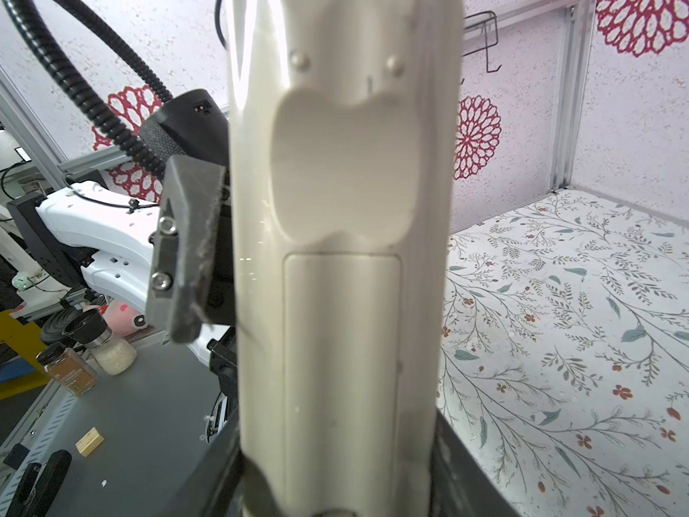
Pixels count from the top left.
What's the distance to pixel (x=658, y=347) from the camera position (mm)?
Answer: Looks like 374mm.
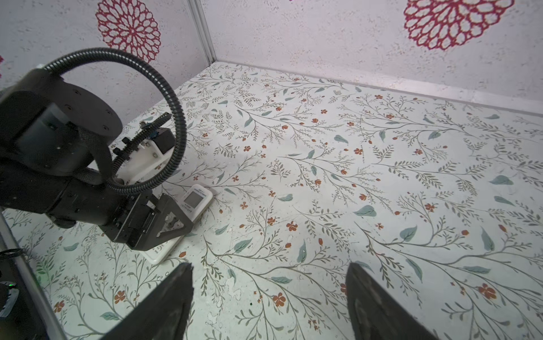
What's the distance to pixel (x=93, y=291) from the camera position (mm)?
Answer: Looks like 287mm.
